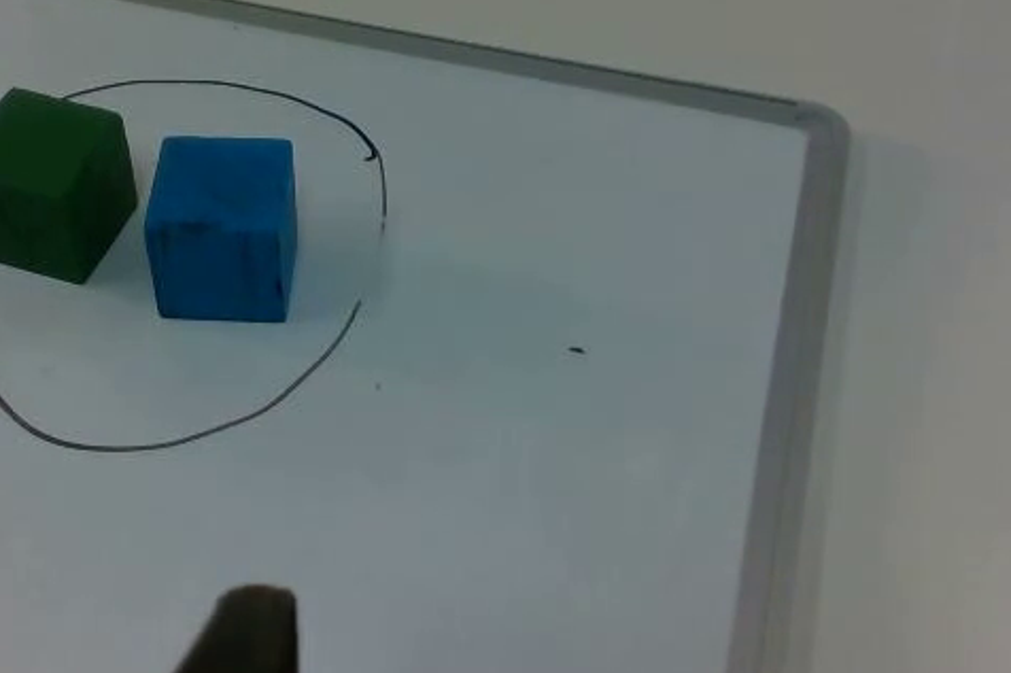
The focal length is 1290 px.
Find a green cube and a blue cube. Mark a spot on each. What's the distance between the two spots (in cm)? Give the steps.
Green cube: at (43, 185), depth ≈ 47.2 cm
Blue cube: at (221, 198), depth ≈ 46.1 cm
Difference in the image plane ≈ 6.6 cm
Depth difference = 47.2 - 46.1 = 1.1 cm
Distance = √(difference in the image plane² + depth difference²) = √(6.6² + 1.1²) = 6.7 cm
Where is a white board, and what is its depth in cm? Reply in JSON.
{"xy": [515, 525], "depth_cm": 43.2}
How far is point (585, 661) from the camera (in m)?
0.399
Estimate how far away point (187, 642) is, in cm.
40.6
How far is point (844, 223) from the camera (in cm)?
53.0
